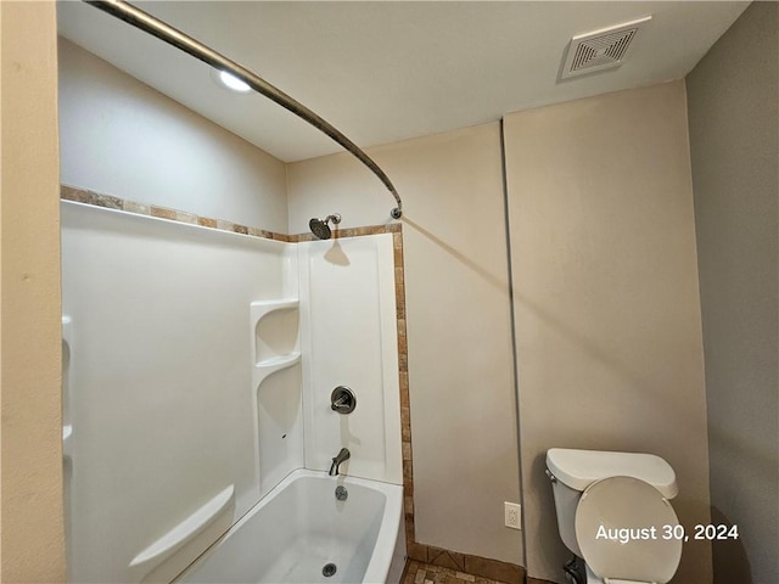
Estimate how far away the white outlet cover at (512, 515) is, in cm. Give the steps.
Opposite edges: (512, 502), (512, 528)
True size ≈ 12.8 cm
Size in pixels = 528 − 502 = 26 px
Focal length ≈ 290 px
Depth = focal length × true size ÷ size in pixels = 290 × 12.8 ÷ 26 = 142.8 cm
